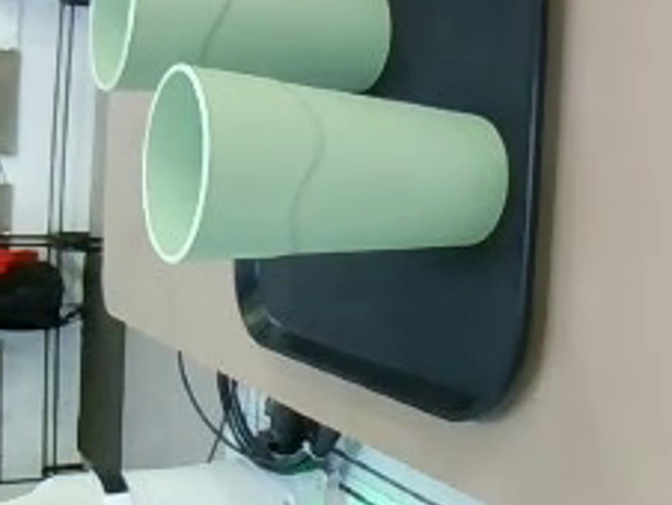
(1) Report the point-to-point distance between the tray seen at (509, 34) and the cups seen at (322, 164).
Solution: Estimated: 4.9 in.
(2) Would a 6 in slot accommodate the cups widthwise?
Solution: Yes
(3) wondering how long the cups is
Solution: Roughly 6.9 in.
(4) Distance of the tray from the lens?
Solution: Looks like 20.0 in.
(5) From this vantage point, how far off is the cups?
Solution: It's 18.0 in away.
